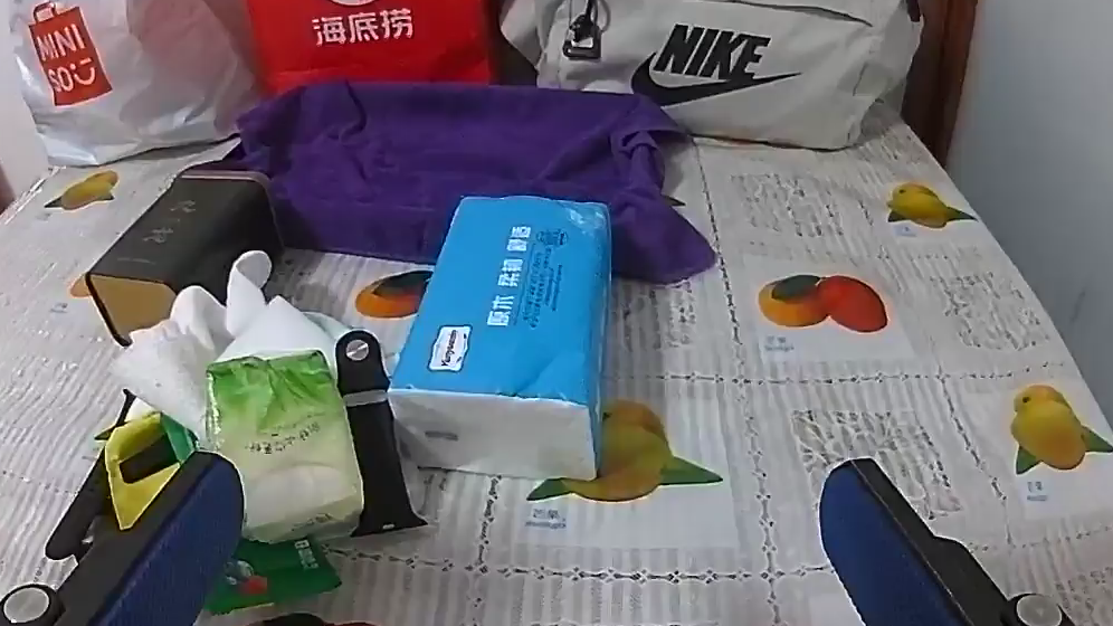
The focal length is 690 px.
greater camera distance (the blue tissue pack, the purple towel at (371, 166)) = purple towel
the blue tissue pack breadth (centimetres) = 8.8
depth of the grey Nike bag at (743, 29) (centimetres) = 52.5
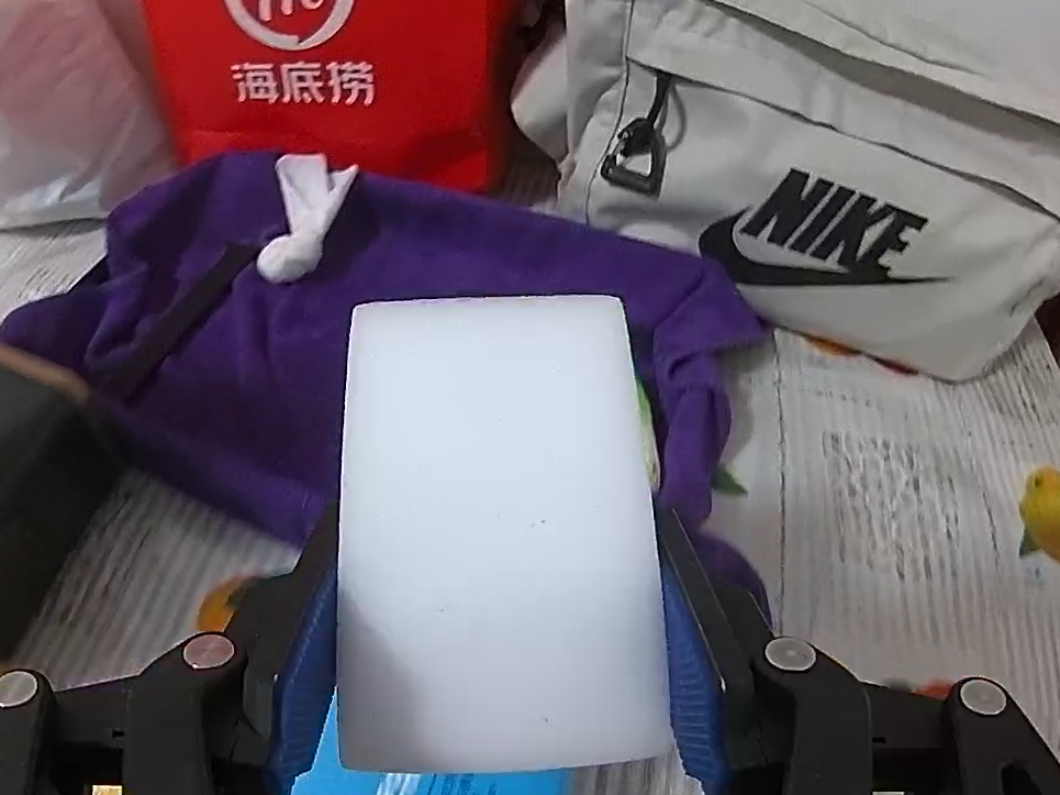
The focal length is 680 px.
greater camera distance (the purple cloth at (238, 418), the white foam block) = purple cloth
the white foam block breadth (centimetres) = 5.0
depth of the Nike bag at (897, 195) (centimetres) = 29.1
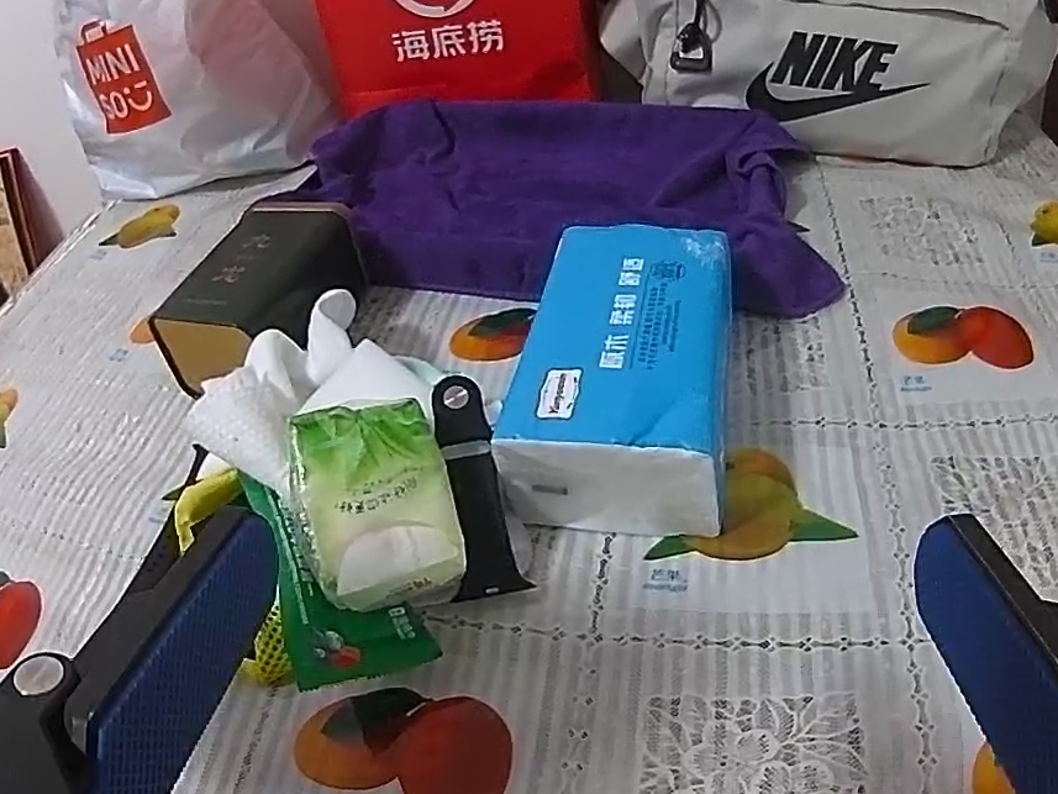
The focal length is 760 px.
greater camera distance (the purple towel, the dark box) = purple towel
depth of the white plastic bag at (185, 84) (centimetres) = 54.0
